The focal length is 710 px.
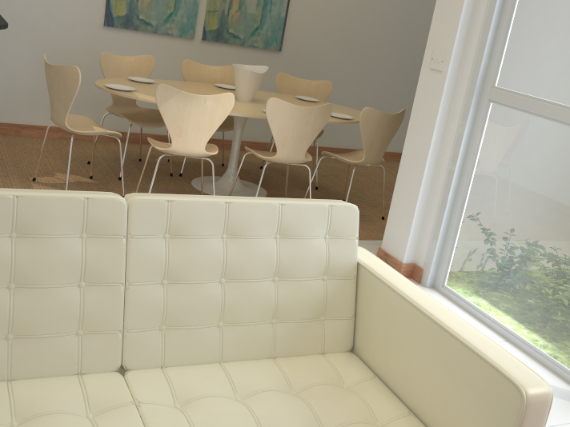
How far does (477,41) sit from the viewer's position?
3978 mm

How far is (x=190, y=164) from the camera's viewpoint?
20.6 ft

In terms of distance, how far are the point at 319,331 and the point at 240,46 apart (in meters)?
4.90

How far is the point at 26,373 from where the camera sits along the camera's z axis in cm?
191

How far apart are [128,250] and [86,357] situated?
0.31 m

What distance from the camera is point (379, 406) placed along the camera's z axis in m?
2.11

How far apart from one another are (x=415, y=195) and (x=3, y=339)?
290cm

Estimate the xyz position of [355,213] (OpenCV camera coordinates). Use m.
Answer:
(0.24, 0.00, 2.36)

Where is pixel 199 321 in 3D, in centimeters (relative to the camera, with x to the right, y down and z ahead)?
(-26, 32, 213)

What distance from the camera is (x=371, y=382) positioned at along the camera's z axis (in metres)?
2.22

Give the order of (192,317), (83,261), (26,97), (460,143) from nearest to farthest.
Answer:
(83,261) < (192,317) < (460,143) < (26,97)

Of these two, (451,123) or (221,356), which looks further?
(451,123)

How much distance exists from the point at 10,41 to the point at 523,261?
4485 millimetres

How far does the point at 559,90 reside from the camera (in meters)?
3.54

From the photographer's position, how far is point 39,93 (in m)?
6.14

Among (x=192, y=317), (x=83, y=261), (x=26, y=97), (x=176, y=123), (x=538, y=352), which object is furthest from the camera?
(x=26, y=97)

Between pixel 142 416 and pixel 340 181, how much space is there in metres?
4.91

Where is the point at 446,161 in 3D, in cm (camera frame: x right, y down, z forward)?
(96, -31, 420)

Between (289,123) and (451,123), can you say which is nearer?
(451,123)

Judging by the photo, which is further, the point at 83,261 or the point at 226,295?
the point at 226,295

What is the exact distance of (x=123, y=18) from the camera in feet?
20.4

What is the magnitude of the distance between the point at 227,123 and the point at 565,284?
10.8 ft

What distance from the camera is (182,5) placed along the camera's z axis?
6.39 meters
